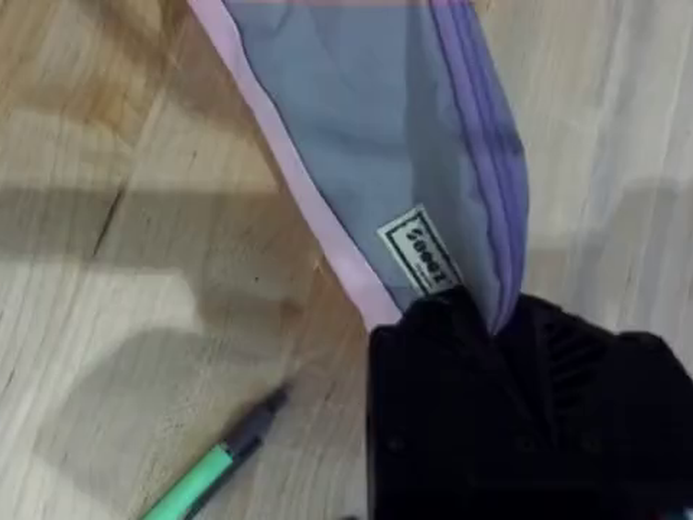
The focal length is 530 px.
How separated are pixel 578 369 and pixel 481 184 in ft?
0.205

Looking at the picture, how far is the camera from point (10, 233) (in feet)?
0.680

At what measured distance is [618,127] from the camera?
31.5cm

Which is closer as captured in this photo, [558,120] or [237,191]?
[237,191]

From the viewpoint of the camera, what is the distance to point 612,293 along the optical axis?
11.98 inches

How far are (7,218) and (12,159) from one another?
0.077 ft

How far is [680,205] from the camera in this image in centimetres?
32.7

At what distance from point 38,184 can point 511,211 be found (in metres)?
0.182

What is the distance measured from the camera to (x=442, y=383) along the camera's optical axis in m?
0.140

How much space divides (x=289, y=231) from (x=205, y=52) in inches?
3.45

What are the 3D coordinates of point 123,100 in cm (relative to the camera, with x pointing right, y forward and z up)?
(-9.4, 22.4, 6.7)

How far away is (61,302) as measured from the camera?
211 mm

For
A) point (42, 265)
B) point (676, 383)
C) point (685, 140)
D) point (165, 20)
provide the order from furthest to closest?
point (685, 140) → point (165, 20) → point (42, 265) → point (676, 383)

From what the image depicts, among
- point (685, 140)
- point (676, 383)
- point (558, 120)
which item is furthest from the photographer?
point (685, 140)

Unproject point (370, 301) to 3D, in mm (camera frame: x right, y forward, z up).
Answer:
(11, 230, -18)

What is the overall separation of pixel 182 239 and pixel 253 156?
0.049 metres

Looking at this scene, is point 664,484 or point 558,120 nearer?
point 664,484

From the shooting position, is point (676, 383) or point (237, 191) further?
point (237, 191)

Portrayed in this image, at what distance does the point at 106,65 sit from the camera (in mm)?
223

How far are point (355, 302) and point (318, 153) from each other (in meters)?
0.068

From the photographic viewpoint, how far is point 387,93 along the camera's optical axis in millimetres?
185

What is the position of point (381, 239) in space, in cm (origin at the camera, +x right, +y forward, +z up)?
(1.4, 21.3, 0.8)

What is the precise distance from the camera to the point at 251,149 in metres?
0.240
